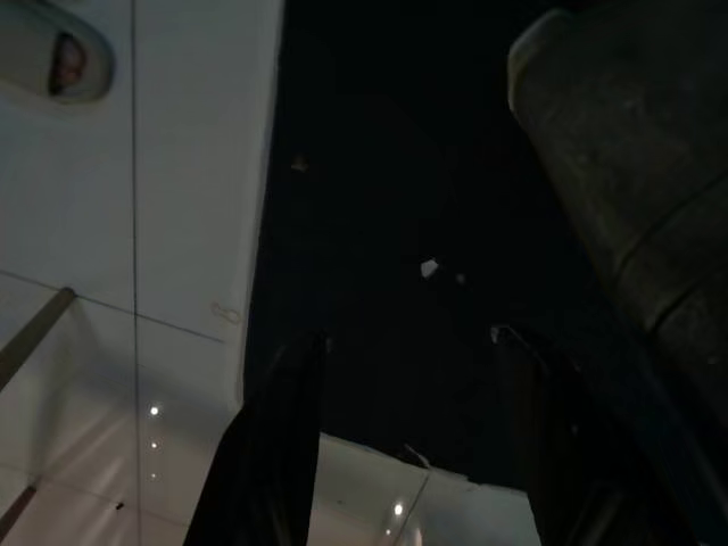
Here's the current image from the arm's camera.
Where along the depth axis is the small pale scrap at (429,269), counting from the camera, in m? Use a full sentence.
By my estimate, the small pale scrap at (429,269) is 0.549 meters from the camera.
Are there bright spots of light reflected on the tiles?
Yes, small bright spots of light are reflected on the shiny tiles.
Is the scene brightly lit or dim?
Dim
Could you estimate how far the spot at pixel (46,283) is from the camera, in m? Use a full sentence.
The spot at pixel (46,283) lies at roughly 0.786 meters from the camera.
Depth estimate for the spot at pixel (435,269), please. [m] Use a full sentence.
Relative to the camera, the spot at pixel (435,269) sits at a depth of 0.546 meters.
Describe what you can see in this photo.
A dim view looks down at a floor of pale, shiny tiles with a large black area covering the middle, where a few small bits are scattered. Two dark gripper fingers reach in from the bottom, and a bulky dark object fills the right side. Part of a pale shoe or slipper is at the top left, with thin leg-like poles below it at the left edge.
